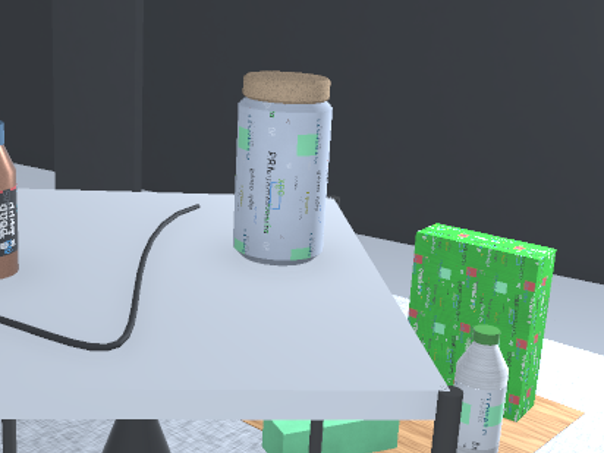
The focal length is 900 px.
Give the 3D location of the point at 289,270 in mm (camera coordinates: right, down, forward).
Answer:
(-9, 30, 617)

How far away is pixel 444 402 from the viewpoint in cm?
44.8

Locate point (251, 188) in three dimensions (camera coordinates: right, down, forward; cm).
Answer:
(-3.4, -2.6, 61.1)

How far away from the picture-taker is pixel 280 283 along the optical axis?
591 mm

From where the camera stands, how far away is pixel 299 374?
1.508 feet

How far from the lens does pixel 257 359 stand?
1.553ft

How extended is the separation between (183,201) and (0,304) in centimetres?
27.2

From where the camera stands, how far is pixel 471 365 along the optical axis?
102.1 centimetres

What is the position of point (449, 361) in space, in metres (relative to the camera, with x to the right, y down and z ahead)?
(0.192, 0.175, 1.177)

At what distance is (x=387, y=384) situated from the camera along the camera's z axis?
455 mm

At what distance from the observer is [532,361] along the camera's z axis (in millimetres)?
1143

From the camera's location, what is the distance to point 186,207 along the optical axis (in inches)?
29.95

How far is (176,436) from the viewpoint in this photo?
1.055 meters
